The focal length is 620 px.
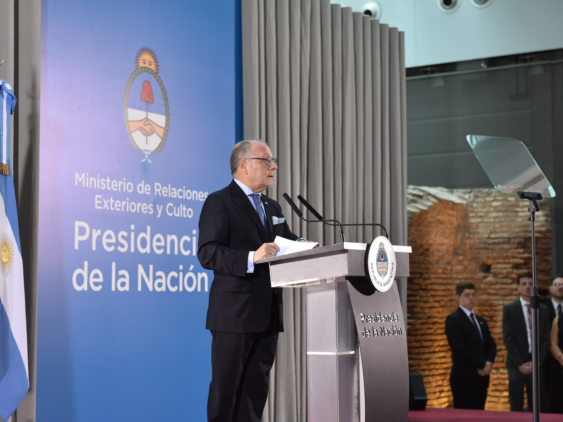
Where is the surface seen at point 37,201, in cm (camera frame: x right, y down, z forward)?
(-123, -5, 309)

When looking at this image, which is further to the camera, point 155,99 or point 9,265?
point 155,99

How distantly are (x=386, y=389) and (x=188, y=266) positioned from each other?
6.44ft

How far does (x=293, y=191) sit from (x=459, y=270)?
237cm

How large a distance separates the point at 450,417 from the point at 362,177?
2.13m

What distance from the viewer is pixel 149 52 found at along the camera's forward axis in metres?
3.83

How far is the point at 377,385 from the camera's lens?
227cm

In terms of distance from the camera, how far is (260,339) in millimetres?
2739

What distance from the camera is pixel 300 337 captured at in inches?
182

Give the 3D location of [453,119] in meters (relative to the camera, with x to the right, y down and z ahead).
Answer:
(1.73, -0.92, 6.26)

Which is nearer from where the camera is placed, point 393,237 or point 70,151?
point 70,151

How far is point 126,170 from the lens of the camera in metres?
3.63

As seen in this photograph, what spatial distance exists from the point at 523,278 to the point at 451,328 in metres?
0.83

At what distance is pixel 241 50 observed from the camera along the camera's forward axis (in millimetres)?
4519

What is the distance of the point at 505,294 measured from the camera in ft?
19.7

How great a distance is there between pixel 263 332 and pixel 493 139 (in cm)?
201

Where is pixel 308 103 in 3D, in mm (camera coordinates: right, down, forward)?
(217, -861, 4943)

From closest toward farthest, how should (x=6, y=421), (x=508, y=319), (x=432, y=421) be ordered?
(x=6, y=421), (x=432, y=421), (x=508, y=319)

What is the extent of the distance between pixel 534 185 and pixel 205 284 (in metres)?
2.15

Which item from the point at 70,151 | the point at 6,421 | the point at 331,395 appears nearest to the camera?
the point at 331,395

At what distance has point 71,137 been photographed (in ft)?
11.0

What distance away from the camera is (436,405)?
608cm

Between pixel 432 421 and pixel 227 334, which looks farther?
pixel 432 421
